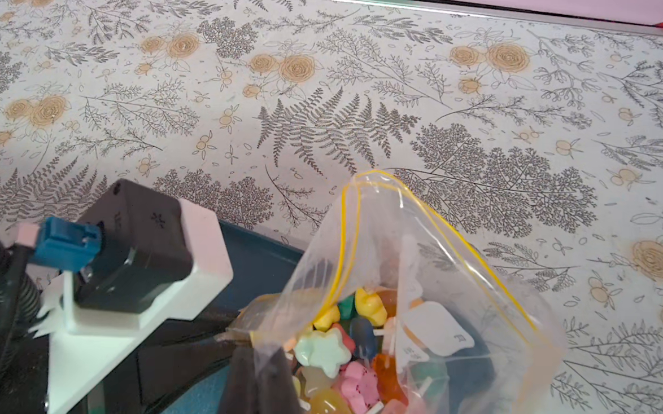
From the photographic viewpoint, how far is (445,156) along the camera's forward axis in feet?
1.211

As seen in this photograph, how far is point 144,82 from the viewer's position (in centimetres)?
39.7

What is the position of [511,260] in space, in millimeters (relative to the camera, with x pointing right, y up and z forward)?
(133, -35, 331)

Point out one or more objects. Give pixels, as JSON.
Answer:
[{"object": "ziploc bag", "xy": [455, 269]}]

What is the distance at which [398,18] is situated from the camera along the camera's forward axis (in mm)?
446

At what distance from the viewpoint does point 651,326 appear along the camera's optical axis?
0.317 m

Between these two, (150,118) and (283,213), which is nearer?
(283,213)

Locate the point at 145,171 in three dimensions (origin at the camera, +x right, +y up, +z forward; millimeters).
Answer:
(-185, 32, 349)

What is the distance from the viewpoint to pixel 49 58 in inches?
16.12

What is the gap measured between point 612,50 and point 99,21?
0.593 meters

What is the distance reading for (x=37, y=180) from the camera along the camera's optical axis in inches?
13.31

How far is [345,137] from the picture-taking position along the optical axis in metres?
0.374

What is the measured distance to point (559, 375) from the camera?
29.9 cm

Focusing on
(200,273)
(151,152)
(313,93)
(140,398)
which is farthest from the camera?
(313,93)

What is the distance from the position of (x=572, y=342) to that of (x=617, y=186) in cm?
13.4

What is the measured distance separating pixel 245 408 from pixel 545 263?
12.17 inches

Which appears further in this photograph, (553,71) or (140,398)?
(553,71)

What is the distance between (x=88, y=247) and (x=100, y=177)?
291 mm
